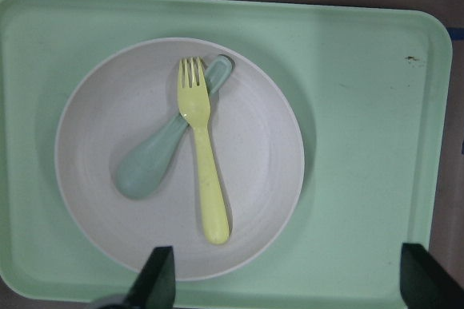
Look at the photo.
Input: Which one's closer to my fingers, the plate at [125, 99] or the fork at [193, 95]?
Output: the fork
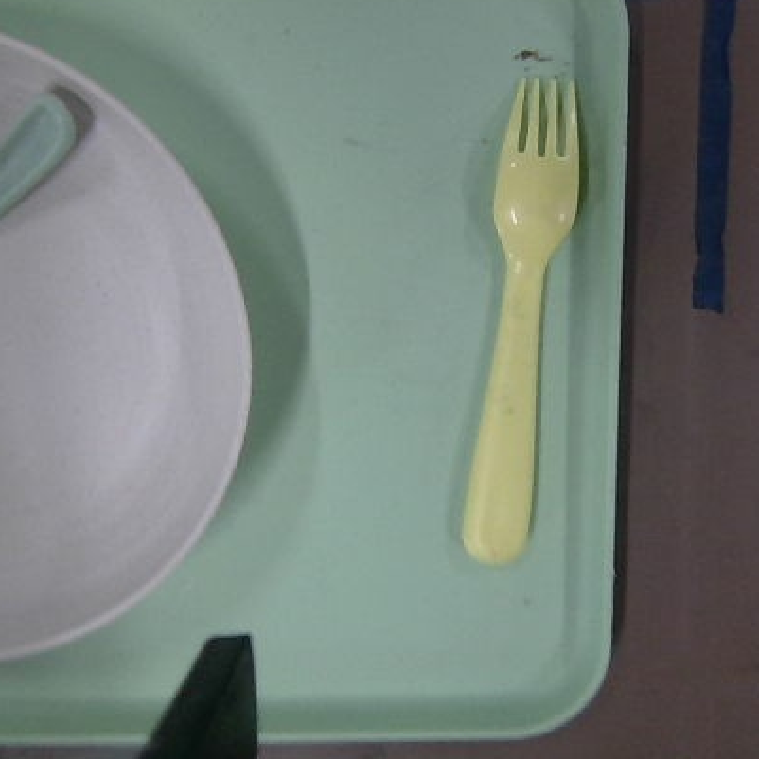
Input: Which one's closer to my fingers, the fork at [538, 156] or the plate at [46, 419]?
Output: the fork
